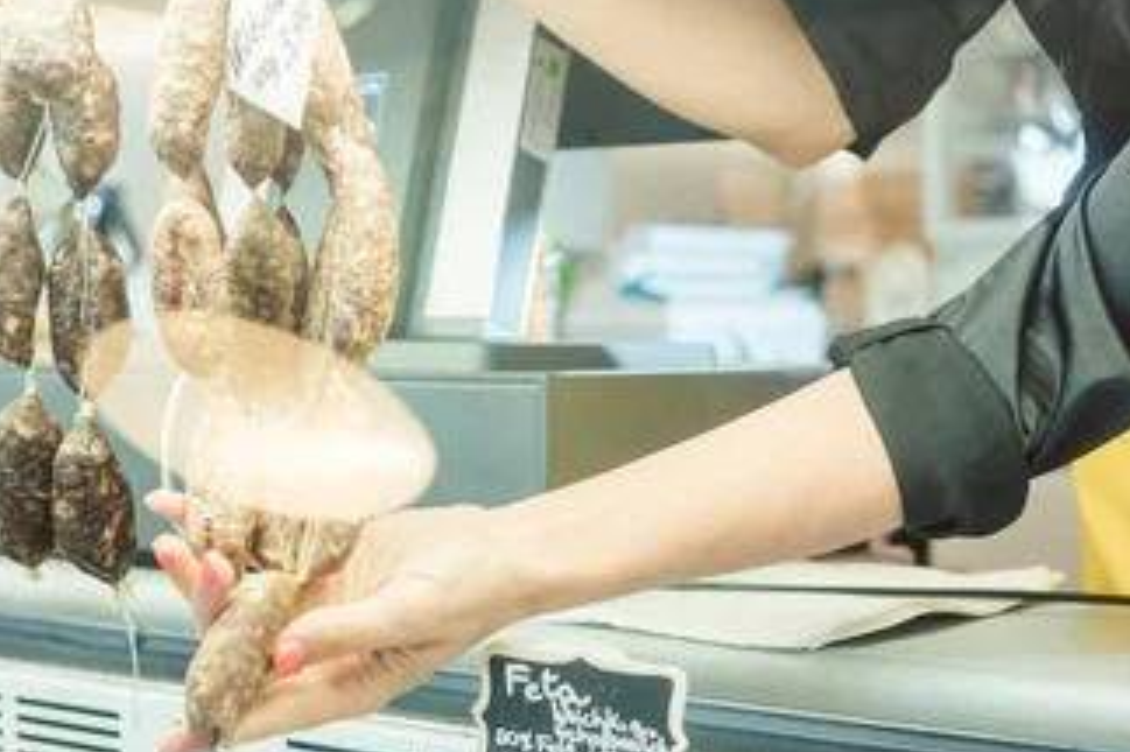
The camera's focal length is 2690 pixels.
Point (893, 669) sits 1.168 metres from the camera.
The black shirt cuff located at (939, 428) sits 1.093 metres from the camera.
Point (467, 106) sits 1.337 metres from the camera.
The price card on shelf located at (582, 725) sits 1.109 metres from the camera.
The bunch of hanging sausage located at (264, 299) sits 1.163 metres from the camera.
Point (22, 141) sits 1.239 metres from the camera.
